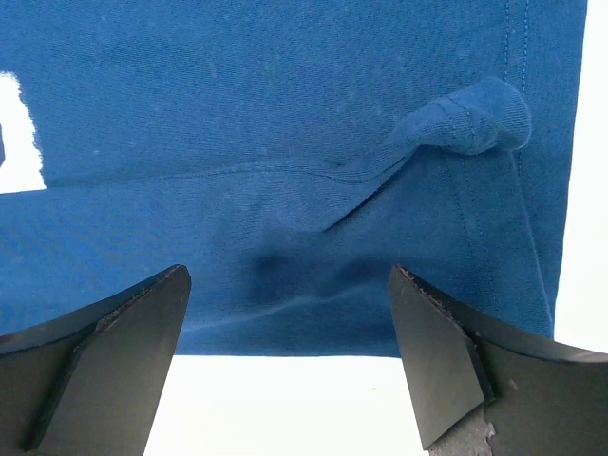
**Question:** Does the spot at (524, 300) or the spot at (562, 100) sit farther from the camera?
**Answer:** That would be the spot at (524, 300).

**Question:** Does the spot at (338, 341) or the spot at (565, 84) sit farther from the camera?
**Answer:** That would be the spot at (338, 341).

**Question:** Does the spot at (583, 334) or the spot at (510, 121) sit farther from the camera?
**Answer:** That would be the spot at (583, 334).

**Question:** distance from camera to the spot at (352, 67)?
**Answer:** 6.1 in from the camera.

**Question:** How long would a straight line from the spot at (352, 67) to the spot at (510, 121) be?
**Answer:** I'd say 2.5 in.

